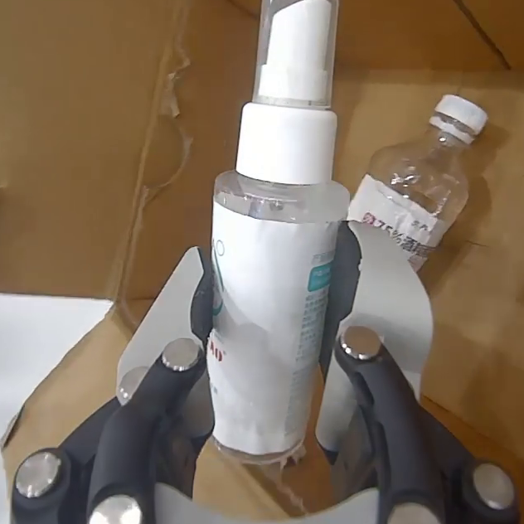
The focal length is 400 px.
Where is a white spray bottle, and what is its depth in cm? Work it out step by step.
Pixel: (277, 207)
Opposite edges: (213, 208), (336, 231)
Span in the image = √((336 − 213)² + (231 − 208)²) = 125 px
Real span ≈ 3.3 cm
Depth = focal length × real span ÷ span in the image = 400 × 3.3 ÷ 125 = 10.6 cm
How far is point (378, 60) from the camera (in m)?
0.281
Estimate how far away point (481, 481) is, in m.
0.065
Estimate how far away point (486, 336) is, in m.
0.247
